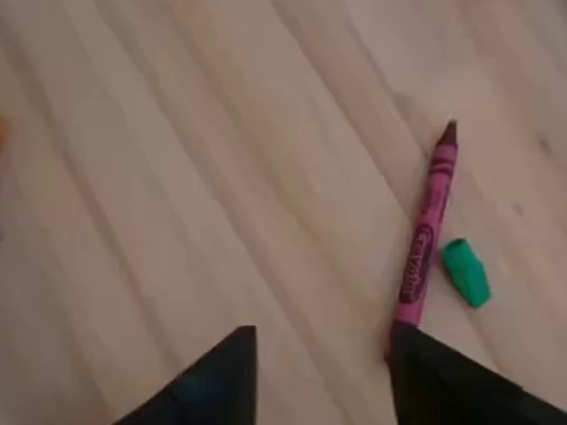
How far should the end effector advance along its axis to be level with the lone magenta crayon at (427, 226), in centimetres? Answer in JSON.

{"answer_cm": 7.3}

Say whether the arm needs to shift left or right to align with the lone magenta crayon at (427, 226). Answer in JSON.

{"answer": "right"}

